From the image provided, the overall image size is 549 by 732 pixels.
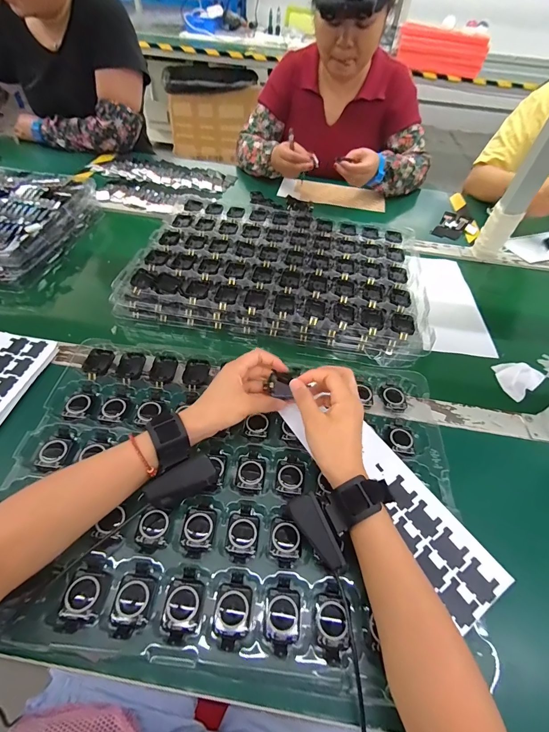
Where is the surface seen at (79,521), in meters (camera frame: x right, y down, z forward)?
(-0.181, 0.144, 0.305)

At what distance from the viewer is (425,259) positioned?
70.3cm

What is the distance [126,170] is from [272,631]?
1024mm

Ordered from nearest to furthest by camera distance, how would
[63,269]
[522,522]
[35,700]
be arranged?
1. [35,700]
2. [522,522]
3. [63,269]

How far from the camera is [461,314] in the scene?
60.5 centimetres

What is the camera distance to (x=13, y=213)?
602 millimetres

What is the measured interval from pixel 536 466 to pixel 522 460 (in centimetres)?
2.2

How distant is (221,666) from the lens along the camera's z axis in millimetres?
277

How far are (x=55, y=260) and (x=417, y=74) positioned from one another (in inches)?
98.42

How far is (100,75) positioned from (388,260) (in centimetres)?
89.9

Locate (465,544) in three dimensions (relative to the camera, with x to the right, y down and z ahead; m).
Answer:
(0.194, 0.181, 0.334)

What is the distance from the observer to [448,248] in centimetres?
73.6

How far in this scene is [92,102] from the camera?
911 mm

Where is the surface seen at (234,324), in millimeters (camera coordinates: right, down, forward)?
(-63, -65, 515)

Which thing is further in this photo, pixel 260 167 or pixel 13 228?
pixel 260 167

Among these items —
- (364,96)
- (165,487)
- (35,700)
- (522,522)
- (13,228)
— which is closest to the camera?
(165,487)

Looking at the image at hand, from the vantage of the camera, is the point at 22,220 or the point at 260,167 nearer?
the point at 22,220

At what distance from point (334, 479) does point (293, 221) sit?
0.538m

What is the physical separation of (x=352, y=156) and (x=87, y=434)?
79.5 cm

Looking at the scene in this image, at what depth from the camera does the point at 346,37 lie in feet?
2.449

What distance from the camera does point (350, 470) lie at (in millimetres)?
314

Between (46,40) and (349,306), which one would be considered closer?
(349,306)

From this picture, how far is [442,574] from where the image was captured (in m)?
0.321
